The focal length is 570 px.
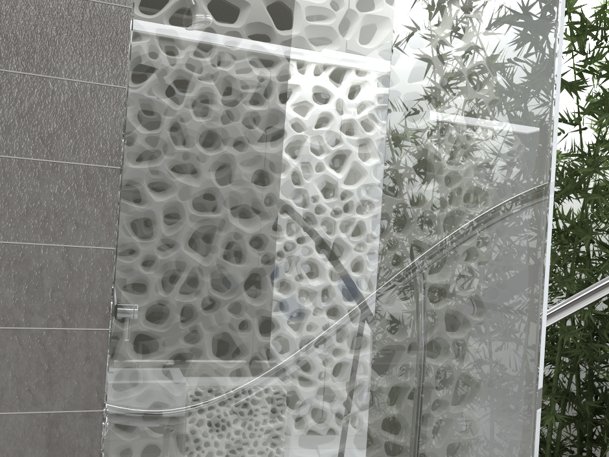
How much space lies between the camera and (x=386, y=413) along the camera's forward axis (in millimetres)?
1106

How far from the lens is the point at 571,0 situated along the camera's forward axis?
3.72 meters

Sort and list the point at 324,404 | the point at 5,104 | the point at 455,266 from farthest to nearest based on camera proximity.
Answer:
the point at 455,266
the point at 324,404
the point at 5,104

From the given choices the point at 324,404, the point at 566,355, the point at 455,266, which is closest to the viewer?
the point at 324,404

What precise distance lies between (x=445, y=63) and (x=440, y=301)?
474 mm

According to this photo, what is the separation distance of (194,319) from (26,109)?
432mm

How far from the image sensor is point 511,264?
120 centimetres

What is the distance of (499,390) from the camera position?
1.19 m

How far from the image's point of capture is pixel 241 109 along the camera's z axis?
1015 mm

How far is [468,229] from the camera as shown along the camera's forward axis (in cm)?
117

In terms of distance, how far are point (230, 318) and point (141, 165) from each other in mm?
304

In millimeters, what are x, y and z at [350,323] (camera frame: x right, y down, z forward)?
(86, 178, 1082)

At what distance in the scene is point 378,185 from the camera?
110 cm

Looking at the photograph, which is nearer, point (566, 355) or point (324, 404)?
point (324, 404)

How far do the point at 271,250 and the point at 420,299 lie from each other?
0.32m

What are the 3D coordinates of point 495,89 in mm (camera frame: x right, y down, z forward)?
(391, -284, 1189)

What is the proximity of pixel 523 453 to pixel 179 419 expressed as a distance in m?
0.73

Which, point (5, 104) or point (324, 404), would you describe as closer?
point (5, 104)

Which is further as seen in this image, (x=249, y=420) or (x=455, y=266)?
(x=455, y=266)

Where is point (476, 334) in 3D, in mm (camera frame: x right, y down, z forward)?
(350, 215, 1173)

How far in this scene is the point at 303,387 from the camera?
3.45ft

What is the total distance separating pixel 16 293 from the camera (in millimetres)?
893

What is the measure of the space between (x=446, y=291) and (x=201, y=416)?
528 mm
